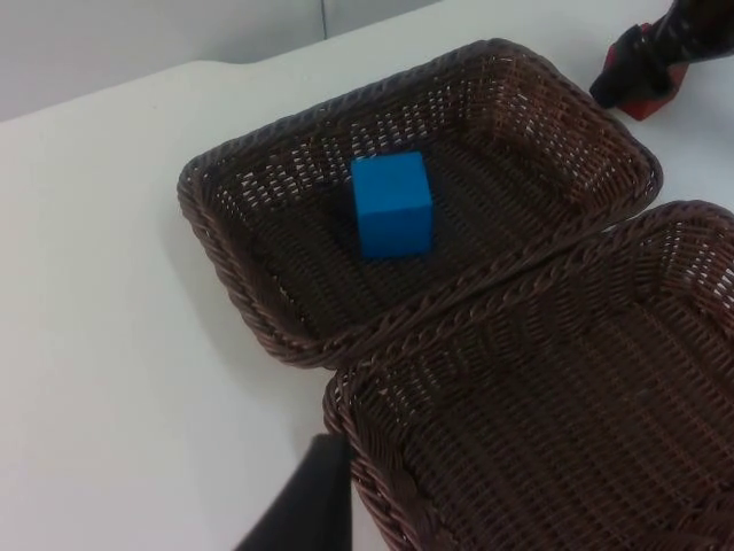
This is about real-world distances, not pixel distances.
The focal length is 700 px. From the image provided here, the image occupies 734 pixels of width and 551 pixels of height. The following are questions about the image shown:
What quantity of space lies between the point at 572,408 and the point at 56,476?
319 millimetres

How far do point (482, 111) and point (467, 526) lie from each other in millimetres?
325

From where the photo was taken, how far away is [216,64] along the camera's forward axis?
65.2 centimetres

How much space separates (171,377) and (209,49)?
0.338m

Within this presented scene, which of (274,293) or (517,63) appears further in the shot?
(517,63)

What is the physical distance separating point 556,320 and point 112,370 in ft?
0.966

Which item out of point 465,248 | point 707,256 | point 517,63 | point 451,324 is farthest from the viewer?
point 517,63

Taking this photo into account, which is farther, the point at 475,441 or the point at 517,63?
the point at 517,63

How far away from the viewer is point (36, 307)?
504 millimetres

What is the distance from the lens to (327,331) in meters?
0.468

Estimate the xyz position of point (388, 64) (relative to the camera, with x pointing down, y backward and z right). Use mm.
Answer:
(-204, -646, 15)

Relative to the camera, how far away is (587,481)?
16.16 inches

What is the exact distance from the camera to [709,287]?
466 mm

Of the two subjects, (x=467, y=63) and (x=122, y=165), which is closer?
(x=467, y=63)

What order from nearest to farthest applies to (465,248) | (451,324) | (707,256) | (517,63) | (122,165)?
(451,324)
(707,256)
(465,248)
(517,63)
(122,165)

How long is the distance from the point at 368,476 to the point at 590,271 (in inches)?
7.54

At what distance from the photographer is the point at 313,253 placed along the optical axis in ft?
1.658

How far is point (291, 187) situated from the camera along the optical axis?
0.525m

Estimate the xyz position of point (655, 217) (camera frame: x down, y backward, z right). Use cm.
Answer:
(-4.5, -45.1, 18.1)

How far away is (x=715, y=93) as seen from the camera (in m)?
0.612

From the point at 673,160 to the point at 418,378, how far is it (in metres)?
0.302

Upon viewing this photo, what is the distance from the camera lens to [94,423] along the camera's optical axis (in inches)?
17.81

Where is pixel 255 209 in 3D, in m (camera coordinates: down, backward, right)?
(-0.058, -0.518, -0.086)
